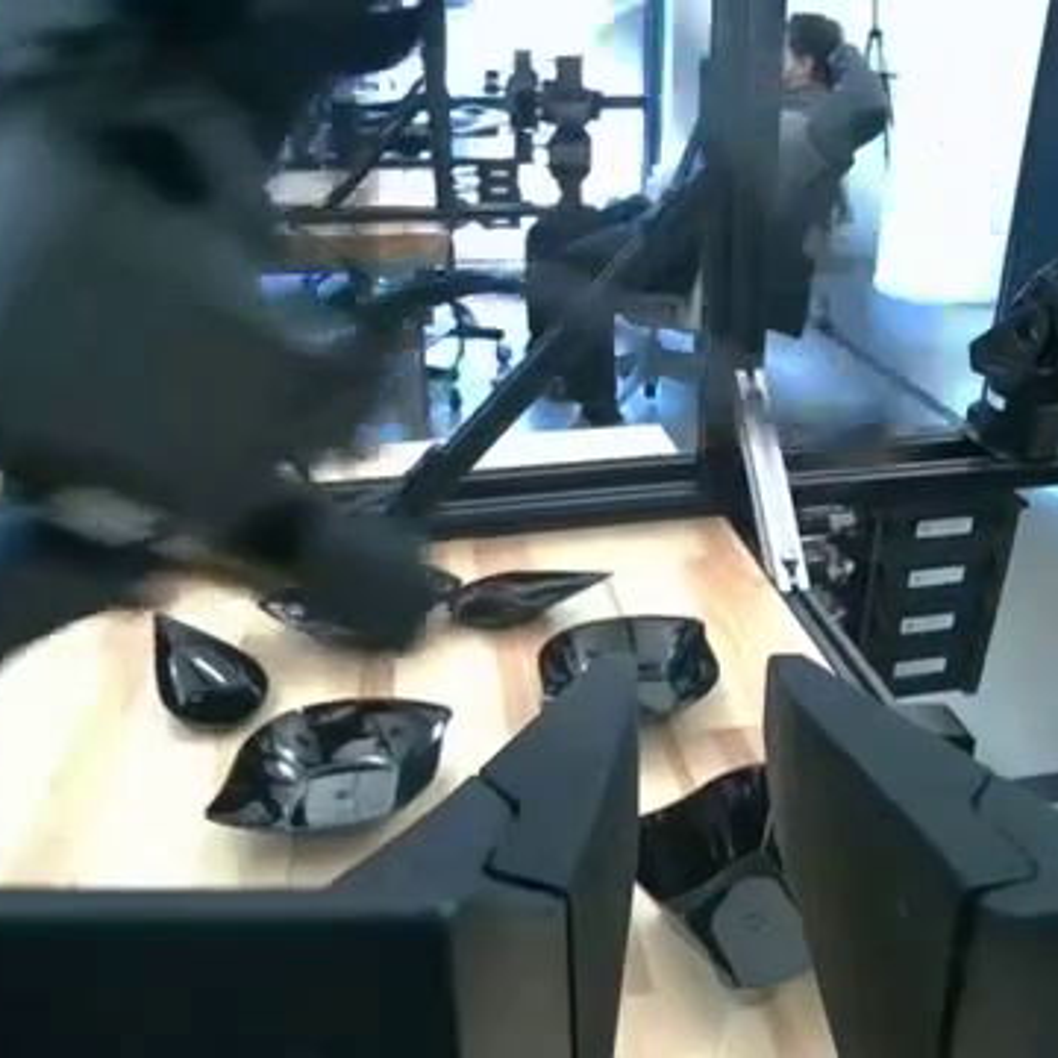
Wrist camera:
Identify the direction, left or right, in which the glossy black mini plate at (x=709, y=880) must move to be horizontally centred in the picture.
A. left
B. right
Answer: A
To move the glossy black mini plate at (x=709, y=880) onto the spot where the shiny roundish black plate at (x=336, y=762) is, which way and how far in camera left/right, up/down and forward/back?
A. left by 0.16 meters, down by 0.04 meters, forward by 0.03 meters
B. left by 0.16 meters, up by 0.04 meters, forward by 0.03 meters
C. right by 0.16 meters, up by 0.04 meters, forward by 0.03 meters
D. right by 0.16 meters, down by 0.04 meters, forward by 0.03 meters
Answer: B
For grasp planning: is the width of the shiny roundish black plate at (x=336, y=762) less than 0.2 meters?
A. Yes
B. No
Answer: A
